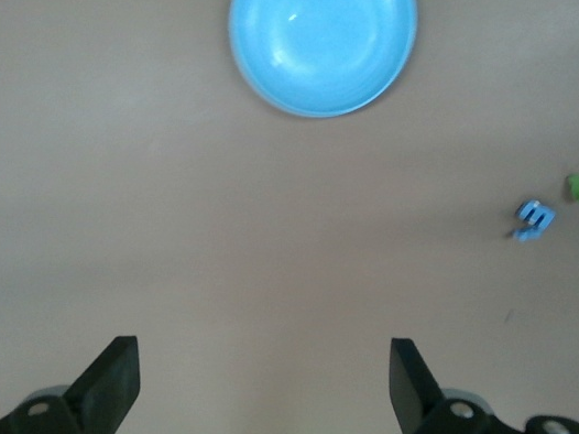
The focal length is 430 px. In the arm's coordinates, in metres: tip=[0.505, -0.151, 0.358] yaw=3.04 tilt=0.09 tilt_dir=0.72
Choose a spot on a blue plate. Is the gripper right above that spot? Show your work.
Blue plate: pixel (323, 19)
Going straight down, the gripper lands at: (301, 204)
Offset right in the picture ≈ 0.027 m
Offset up in the picture ≈ 0.215 m
Picture right, in the arm's axes = (cos(yaw), sin(yaw)) = (cos(3.04), sin(3.04)) = (-0.995, 0.101)
Picture up, in the arm's axes = (-sin(yaw), cos(yaw)) = (-0.101, -0.995)
Move = offset right × picture right + offset up × picture up = 0.027 × (-0.995, 0.101) + 0.215 × (-0.101, -0.995) = (-0.049, -0.211) m
Goal = tip + move = (0.505, -0.151) + (-0.049, -0.211) = (0.456, -0.362) m
Distance to move = √((-0.049)² + (-0.211)²) = 0.217 m
Lined up (within 0.02 m)? 0.217 ≥ 0.02, so no
